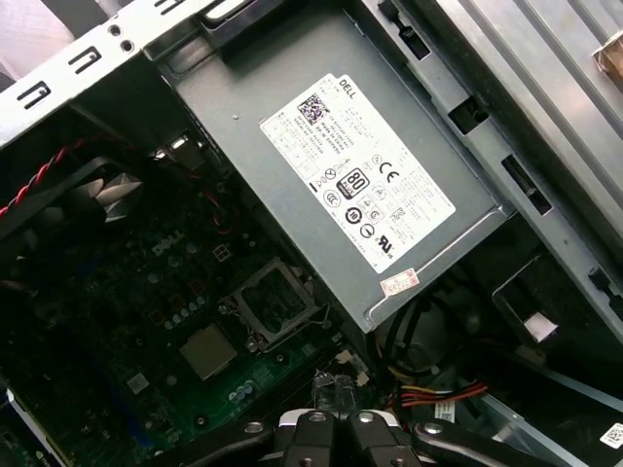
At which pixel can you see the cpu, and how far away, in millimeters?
[206, 351], 285 millimeters

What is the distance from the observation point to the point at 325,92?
0.16 meters

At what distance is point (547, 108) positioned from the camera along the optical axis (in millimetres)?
330

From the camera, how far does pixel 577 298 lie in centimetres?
16.0

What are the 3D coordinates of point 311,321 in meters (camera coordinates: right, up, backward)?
(-0.001, -0.063, -0.293)

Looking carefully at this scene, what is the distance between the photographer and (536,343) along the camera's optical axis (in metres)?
0.16

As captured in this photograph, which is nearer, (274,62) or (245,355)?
(274,62)

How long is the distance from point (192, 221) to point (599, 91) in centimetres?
36.6

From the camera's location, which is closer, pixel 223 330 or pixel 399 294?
pixel 399 294

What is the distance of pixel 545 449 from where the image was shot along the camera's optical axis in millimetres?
195

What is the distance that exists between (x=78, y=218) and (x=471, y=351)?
27.7 cm

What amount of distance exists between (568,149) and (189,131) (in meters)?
0.31

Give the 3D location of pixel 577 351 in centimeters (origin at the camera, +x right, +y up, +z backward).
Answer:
(16.3, -6.9, -23.3)

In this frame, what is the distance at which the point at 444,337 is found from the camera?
1.021 feet

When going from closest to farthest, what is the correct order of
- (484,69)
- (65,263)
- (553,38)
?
(484,69)
(65,263)
(553,38)

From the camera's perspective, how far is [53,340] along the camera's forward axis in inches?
10.44

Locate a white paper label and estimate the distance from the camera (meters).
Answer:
(357, 174), 0.159 meters

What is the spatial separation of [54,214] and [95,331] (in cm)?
14.2

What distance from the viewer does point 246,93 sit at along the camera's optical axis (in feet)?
0.52

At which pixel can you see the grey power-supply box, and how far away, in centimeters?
[293, 165], 15.7 centimeters
